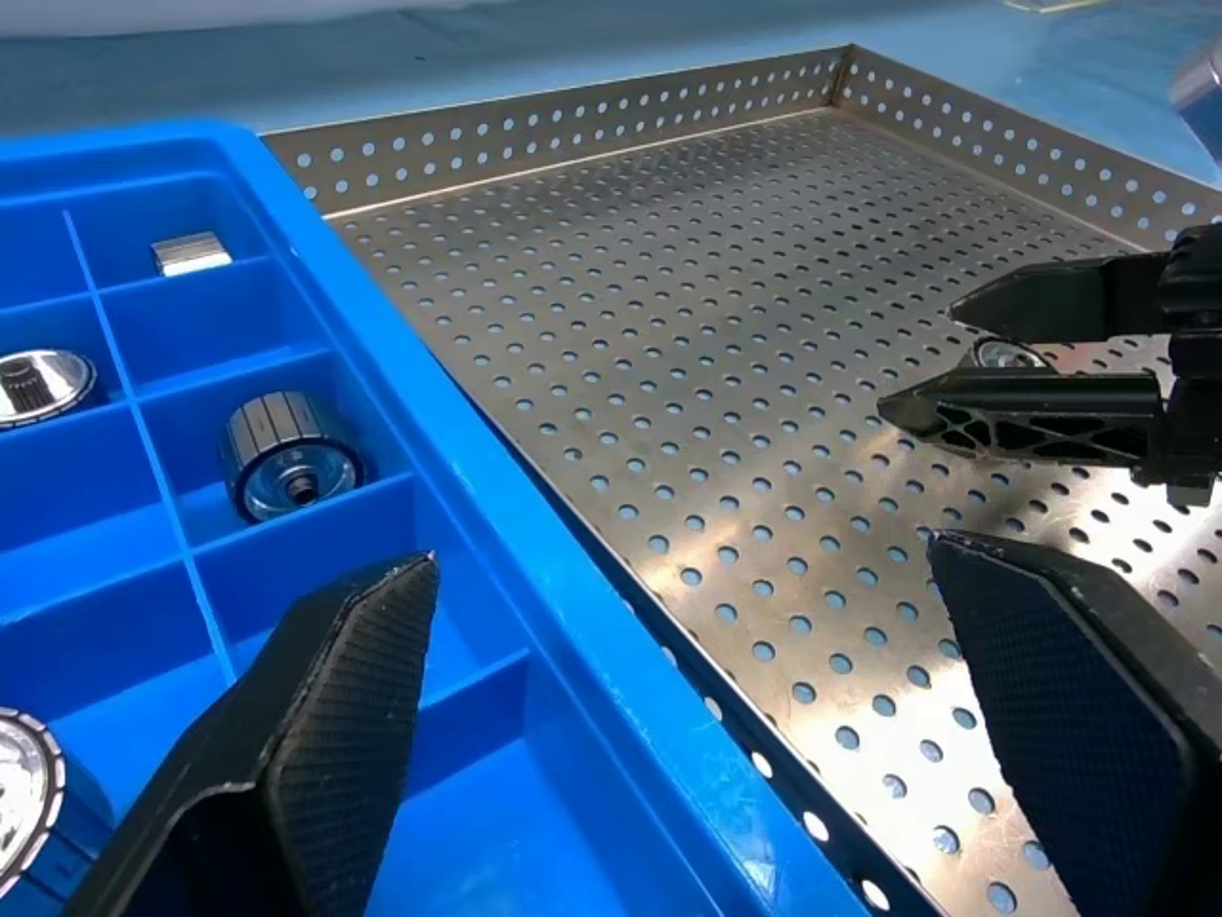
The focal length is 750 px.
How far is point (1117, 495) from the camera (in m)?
0.269
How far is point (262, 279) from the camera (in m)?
0.242
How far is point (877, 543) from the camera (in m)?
0.241
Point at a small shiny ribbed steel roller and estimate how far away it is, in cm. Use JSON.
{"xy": [291, 457], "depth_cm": 18.8}
